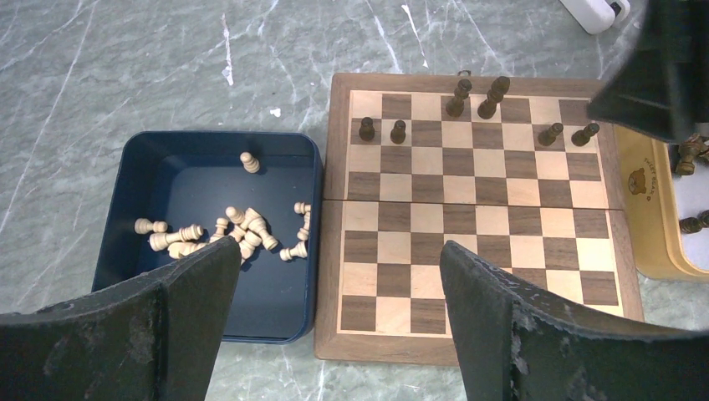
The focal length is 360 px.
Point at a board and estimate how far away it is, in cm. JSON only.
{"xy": [478, 188], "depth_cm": 34.9}
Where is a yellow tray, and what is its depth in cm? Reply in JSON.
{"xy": [663, 262], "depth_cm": 31.7}
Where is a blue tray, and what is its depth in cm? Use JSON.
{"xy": [183, 179], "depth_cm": 38.5}
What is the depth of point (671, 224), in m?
0.308
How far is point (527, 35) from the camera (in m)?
0.425
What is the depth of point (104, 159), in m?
0.395
